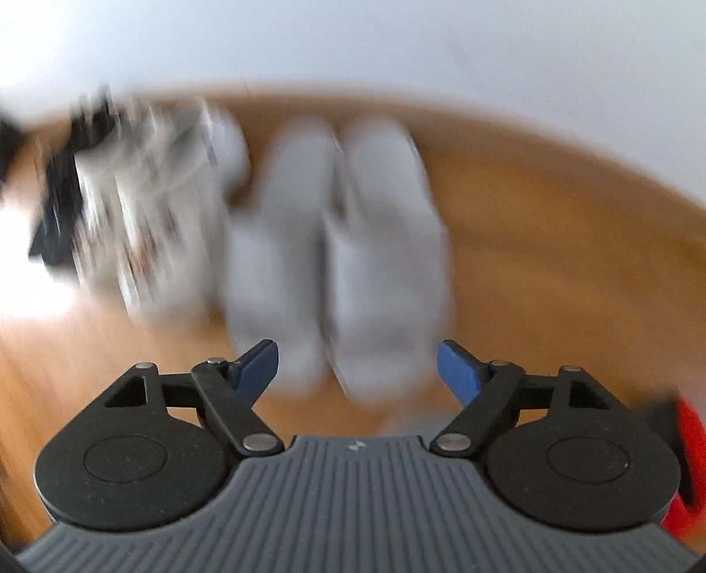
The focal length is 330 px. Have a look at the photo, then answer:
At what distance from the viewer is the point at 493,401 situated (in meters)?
0.074

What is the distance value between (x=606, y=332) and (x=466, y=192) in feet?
0.586

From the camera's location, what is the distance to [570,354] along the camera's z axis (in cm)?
23.0

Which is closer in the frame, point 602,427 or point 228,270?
point 602,427

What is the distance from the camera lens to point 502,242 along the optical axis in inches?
9.98

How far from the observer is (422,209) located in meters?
0.247

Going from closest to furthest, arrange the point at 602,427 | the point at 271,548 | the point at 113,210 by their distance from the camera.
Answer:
the point at 271,548
the point at 602,427
the point at 113,210

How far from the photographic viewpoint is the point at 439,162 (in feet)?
0.889

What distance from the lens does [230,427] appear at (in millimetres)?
64

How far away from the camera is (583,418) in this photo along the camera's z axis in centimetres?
6.1

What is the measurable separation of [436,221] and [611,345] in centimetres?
19.4

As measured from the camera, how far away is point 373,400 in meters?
0.242

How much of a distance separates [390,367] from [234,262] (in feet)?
0.484

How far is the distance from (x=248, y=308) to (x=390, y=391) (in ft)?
0.417

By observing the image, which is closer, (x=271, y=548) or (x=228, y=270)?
(x=271, y=548)

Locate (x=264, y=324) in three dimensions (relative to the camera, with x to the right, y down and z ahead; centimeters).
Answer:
(-7.4, 2.4, 24.6)

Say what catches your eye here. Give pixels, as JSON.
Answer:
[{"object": "grey slippers", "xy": [344, 247]}, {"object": "clogs", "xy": [155, 207]}]

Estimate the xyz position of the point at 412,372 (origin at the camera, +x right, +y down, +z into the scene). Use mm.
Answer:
(40, 60, 242)
